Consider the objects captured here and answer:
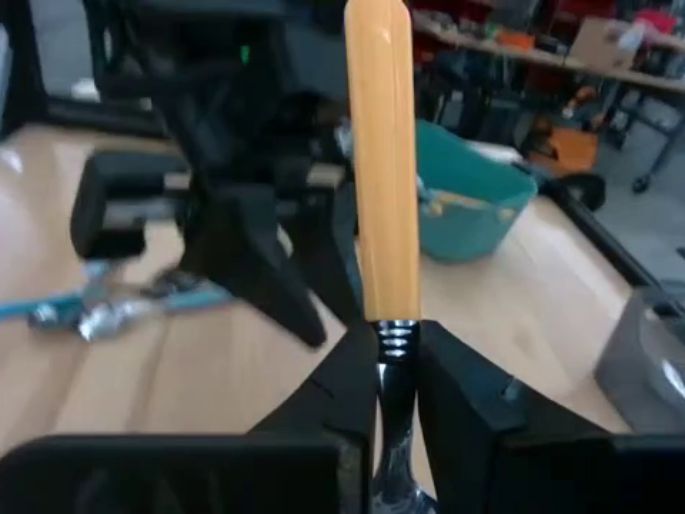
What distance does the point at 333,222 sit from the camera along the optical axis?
24.4cm

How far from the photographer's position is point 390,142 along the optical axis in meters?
0.102

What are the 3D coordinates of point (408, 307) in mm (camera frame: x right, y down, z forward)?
(14, 11, 101)

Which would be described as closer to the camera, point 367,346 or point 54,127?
point 367,346

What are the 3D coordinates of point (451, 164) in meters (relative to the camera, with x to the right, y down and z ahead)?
(0.141, -0.119, 0.596)

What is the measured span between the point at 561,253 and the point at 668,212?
321.4cm

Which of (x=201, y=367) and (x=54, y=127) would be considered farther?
(x=54, y=127)

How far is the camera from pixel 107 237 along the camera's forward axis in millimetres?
204

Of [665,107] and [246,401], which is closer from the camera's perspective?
[246,401]

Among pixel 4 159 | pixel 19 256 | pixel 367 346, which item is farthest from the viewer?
pixel 4 159

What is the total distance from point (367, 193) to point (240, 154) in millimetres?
128

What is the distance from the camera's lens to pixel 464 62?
316.9 cm

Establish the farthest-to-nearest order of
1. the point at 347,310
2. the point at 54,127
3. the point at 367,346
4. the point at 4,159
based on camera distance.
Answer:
the point at 54,127
the point at 4,159
the point at 347,310
the point at 367,346

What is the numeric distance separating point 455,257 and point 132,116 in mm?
453

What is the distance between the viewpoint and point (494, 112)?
292.0 centimetres

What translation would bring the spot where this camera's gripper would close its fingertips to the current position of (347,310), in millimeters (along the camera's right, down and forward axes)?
(-10, 8, 121)

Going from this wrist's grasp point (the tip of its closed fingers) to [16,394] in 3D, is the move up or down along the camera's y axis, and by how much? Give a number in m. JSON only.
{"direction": "down", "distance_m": 0.064}

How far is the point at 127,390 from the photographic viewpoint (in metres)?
0.297

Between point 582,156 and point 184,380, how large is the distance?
3.221 meters

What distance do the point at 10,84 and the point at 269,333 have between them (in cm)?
44.1

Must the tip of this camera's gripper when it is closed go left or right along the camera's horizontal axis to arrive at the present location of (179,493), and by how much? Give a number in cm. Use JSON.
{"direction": "left", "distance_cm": 2.5}

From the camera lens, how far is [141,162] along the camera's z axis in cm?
18.2

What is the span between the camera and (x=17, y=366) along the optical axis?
0.296 meters

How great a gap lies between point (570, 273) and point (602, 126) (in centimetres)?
307.3

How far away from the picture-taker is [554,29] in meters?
3.541

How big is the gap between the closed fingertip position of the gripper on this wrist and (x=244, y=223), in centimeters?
11.4

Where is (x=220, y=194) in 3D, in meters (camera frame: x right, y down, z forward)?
(-0.052, -0.027, 0.199)
